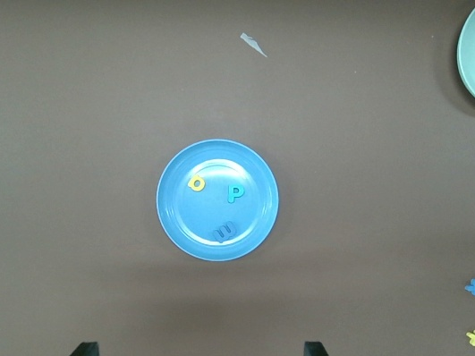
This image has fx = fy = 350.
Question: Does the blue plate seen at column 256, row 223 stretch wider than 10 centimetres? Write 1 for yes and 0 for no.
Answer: 1

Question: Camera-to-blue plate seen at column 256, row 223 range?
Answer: 57.7 centimetres

